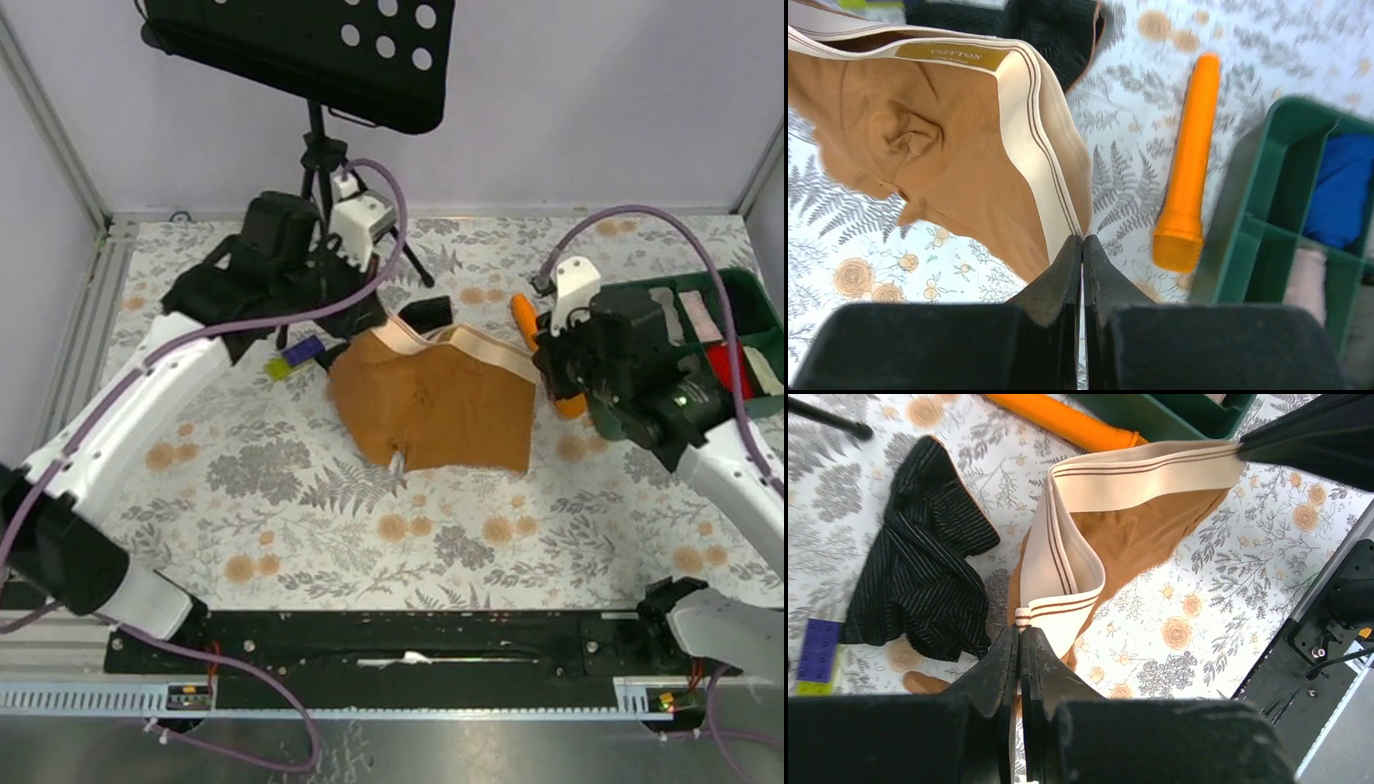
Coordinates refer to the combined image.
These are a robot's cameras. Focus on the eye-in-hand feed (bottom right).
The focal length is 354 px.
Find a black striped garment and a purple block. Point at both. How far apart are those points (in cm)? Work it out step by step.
Black striped garment: pixel (920, 563), depth ≈ 37.5 cm
Purple block: pixel (819, 647), depth ≈ 35.8 cm
Gap in the image plane ≈ 13.2 cm
Depth gap = 37.5 - 35.8 = 1.7 cm
Total distance = sqrt(gap in the image plane^2 + depth gap^2) = sqrt(13.2^2 + 1.7^2) = 13.3 cm
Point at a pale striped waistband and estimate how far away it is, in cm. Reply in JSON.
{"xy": [1140, 473], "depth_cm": 22.2}
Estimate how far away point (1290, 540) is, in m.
0.485
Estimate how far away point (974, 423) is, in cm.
43.1
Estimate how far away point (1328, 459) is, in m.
0.203
